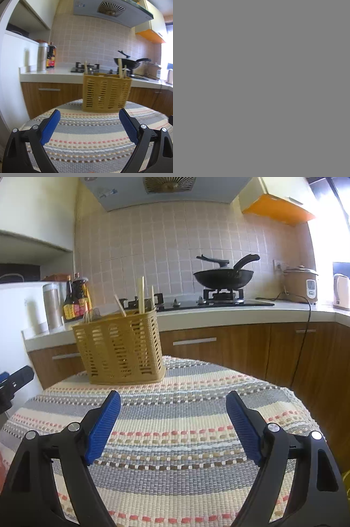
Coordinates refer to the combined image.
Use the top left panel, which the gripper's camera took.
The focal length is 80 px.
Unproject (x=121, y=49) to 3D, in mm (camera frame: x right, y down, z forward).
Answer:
(488, -522, 1001)

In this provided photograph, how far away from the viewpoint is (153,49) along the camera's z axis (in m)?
1.044

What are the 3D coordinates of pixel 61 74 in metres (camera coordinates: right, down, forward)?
(-0.136, -0.067, 0.433)

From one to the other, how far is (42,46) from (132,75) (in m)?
0.831

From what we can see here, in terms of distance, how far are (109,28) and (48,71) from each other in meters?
0.966

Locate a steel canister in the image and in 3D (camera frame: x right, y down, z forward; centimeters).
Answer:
(42, 57), at (-29.0, -19.1, 45.3)

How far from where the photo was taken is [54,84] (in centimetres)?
45.2

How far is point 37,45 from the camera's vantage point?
586mm

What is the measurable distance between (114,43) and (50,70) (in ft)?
2.924

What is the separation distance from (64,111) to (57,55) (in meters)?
0.831

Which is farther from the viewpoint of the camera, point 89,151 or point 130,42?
point 130,42

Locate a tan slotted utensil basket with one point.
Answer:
[106, 92]

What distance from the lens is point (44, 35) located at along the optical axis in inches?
31.04

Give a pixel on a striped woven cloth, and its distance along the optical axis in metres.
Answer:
[90,133], 0.210 metres

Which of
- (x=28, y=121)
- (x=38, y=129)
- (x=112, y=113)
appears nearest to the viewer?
(x=38, y=129)

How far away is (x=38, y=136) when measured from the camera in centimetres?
5.7

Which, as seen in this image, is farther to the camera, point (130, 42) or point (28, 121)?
point (130, 42)

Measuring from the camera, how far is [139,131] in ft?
0.195

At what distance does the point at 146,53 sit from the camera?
1052mm

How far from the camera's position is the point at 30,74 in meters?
0.405
